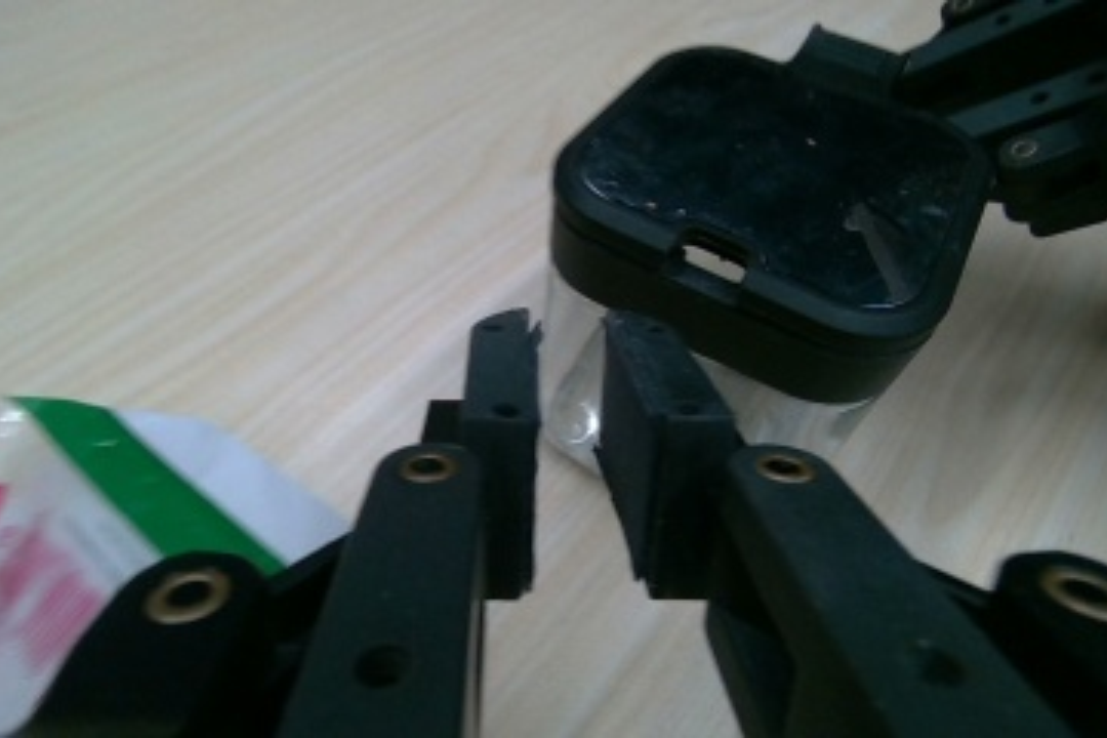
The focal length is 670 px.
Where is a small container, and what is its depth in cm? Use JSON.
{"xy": [770, 201], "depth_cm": 12.6}
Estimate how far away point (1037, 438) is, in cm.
19.8
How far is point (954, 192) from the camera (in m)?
0.129
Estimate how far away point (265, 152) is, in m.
0.269
